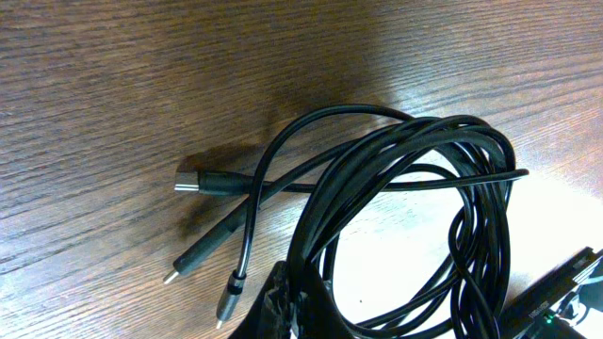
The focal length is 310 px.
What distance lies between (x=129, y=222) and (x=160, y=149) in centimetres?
2.8

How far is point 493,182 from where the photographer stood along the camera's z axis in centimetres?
13.6

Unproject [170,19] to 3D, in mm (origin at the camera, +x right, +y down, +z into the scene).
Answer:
(-36, -41, 83)

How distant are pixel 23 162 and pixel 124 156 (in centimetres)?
2.4

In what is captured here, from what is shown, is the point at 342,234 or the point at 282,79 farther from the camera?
the point at 342,234

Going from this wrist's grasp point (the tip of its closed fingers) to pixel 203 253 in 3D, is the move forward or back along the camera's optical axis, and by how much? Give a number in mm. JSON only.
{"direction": "forward", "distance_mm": 22}

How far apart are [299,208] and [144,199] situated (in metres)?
0.06

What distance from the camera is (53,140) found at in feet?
0.27

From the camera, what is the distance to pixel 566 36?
18.6cm

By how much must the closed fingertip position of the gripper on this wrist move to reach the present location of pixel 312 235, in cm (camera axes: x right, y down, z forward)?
(0.4, -1.1, 1.0)

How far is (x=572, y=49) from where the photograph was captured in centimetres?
19.6

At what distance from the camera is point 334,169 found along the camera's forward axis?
0.11m

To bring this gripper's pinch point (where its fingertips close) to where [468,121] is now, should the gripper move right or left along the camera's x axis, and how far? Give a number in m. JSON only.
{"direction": "right", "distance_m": 0.070}

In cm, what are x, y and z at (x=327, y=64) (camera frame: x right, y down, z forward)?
(0.9, -3.9, 11.4)

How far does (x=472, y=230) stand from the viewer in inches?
5.94

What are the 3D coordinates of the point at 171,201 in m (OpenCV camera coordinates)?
(-0.046, 0.011, 0.108)

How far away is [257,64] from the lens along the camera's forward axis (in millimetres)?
101

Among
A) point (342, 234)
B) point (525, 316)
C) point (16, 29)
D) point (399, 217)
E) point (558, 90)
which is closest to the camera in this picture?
point (16, 29)

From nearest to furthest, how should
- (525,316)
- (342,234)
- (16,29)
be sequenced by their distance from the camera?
(16,29) < (342,234) < (525,316)

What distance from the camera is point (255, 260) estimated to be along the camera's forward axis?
14.1 cm

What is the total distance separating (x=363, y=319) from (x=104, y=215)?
18.9cm

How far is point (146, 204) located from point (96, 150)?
0.02 meters

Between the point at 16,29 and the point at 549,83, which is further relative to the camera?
the point at 549,83

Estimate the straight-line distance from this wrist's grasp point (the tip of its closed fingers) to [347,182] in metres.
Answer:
0.04

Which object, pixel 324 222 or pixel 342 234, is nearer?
pixel 324 222

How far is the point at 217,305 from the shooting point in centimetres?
14.1

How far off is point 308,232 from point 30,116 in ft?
0.28
